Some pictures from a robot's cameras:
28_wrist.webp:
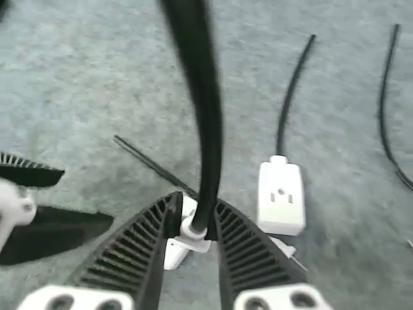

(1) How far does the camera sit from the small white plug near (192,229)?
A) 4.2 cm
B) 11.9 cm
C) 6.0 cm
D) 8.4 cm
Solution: B) 11.9 cm
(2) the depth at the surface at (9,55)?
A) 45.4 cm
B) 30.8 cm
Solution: B) 30.8 cm
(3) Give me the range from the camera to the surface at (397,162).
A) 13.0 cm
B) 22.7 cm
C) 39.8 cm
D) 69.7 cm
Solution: B) 22.7 cm
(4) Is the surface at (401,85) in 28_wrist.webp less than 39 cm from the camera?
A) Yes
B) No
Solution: A) Yes
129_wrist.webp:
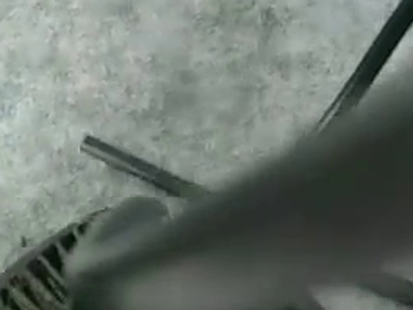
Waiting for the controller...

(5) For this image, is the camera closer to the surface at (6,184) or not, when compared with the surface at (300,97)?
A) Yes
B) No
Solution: B) No
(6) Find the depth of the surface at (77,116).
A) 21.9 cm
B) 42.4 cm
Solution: A) 21.9 cm
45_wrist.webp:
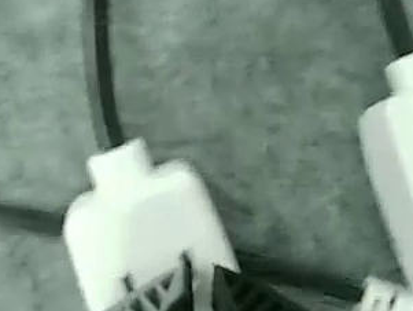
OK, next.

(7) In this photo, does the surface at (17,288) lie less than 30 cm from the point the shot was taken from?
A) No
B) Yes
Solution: B) Yes
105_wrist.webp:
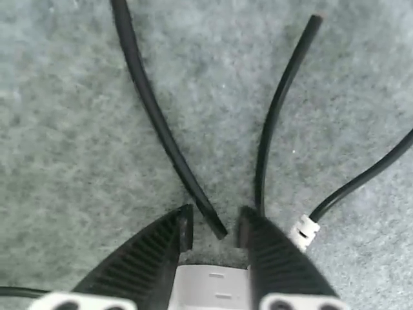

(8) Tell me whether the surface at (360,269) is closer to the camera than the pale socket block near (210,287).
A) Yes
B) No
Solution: B) No
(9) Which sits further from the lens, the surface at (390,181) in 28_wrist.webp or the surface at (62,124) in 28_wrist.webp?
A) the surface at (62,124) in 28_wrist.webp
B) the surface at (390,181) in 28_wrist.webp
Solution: A) the surface at (62,124) in 28_wrist.webp
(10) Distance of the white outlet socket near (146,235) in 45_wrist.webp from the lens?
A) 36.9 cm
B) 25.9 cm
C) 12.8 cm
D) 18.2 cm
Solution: C) 12.8 cm
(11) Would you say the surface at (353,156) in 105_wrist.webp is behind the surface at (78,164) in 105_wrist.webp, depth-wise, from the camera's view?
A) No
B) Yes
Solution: B) Yes
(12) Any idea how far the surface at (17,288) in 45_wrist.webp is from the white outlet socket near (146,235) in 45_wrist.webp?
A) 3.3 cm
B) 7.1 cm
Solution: A) 3.3 cm
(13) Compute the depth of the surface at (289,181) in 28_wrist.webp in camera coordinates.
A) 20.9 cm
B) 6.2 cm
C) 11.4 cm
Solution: A) 20.9 cm
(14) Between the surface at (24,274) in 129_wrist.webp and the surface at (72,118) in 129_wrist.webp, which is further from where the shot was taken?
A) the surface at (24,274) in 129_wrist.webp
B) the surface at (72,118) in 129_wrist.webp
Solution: B) the surface at (72,118) in 129_wrist.webp
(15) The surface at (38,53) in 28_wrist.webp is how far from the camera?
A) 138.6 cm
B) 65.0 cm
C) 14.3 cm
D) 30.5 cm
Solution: D) 30.5 cm
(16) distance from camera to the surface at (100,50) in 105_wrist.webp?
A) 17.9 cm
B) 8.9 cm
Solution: B) 8.9 cm
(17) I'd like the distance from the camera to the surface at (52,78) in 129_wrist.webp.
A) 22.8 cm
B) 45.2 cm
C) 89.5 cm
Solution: A) 22.8 cm
